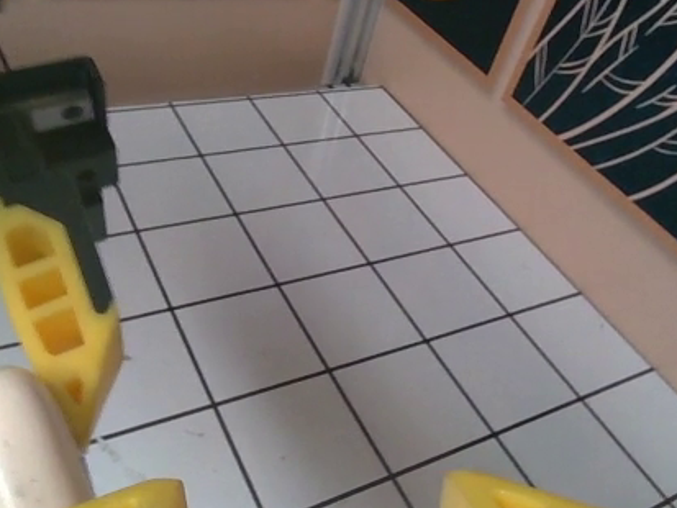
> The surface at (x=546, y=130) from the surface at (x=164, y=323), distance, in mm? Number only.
431
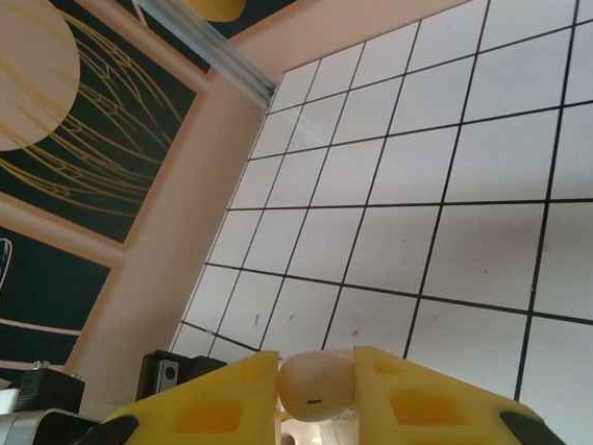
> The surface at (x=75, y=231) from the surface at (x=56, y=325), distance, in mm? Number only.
142
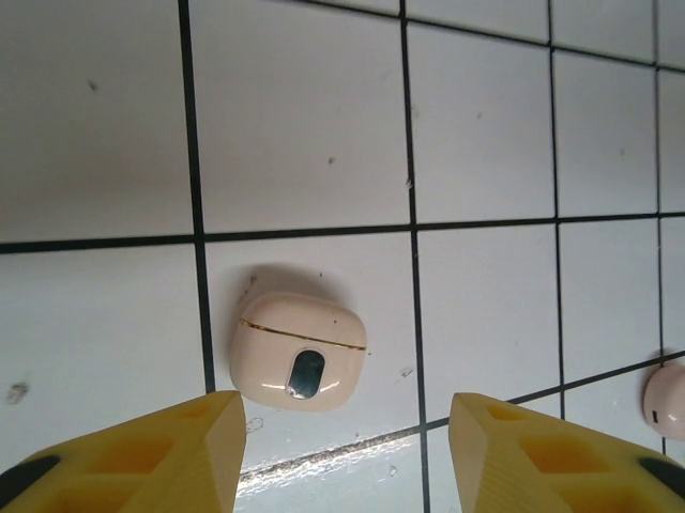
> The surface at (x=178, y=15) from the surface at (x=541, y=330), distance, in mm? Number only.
238
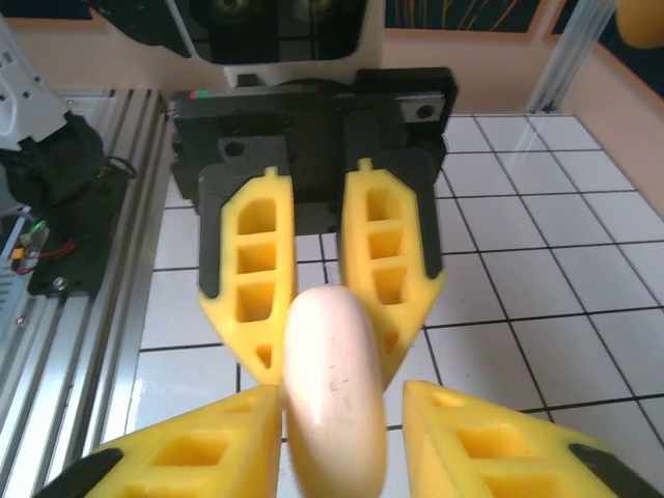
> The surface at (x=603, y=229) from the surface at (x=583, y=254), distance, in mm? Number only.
67
